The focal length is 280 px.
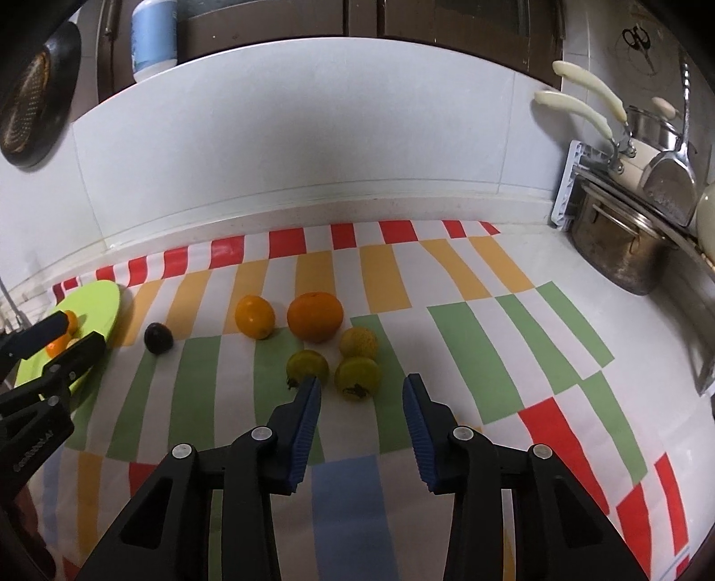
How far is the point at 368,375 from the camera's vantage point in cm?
16.1

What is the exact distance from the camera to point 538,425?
0.15 metres

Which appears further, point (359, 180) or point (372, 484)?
point (359, 180)

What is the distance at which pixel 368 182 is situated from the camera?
314 mm

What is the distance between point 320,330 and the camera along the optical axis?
0.19 meters

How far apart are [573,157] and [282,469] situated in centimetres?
49.9

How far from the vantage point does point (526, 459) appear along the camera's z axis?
0.208ft

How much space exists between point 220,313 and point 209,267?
9.0 centimetres

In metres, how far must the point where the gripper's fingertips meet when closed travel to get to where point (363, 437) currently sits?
0.05

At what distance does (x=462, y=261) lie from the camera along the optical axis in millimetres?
292

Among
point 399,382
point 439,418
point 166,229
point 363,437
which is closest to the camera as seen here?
point 439,418

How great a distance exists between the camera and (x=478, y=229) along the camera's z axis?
1.114ft

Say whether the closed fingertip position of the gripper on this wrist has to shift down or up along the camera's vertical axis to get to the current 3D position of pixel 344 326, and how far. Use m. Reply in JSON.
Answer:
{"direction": "up", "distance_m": 0.021}

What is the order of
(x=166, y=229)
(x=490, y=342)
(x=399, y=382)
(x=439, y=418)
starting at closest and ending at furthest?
(x=439, y=418)
(x=399, y=382)
(x=490, y=342)
(x=166, y=229)

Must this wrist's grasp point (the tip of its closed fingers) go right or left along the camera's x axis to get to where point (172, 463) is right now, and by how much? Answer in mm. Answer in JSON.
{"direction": "left", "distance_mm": 54}

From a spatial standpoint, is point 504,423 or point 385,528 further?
point 504,423

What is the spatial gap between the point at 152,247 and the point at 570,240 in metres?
0.63

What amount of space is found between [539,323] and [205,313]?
0.31m

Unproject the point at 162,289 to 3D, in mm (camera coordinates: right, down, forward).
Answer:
(-231, -20, 257)

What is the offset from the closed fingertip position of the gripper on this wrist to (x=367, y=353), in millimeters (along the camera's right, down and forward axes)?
(2, -6, 50)

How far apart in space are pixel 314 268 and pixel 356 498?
0.709ft

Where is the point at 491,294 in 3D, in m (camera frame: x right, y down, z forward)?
(0.128, -0.013, 0.251)

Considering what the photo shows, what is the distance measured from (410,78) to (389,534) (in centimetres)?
40.1

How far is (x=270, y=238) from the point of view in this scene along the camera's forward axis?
0.30m

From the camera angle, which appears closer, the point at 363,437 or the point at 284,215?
the point at 363,437

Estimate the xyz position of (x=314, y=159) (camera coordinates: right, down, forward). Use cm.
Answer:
(-5.5, -17.0, 28.1)

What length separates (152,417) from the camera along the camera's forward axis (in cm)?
14.8
